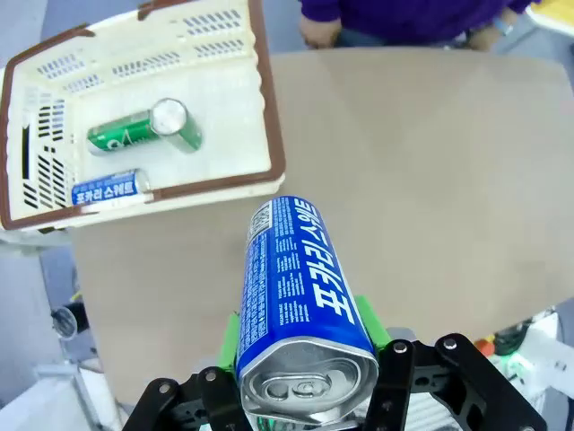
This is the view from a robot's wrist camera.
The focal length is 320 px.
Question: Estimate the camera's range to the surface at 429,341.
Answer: Maybe 559 mm.

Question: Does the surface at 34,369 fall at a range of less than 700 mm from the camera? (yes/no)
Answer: No

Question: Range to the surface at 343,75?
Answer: 525 mm or so.

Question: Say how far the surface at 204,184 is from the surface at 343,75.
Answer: About 353 mm, straight-line.

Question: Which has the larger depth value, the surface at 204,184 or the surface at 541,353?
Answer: The surface at 541,353 is further.

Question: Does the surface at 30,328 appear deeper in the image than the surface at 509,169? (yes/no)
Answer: Yes

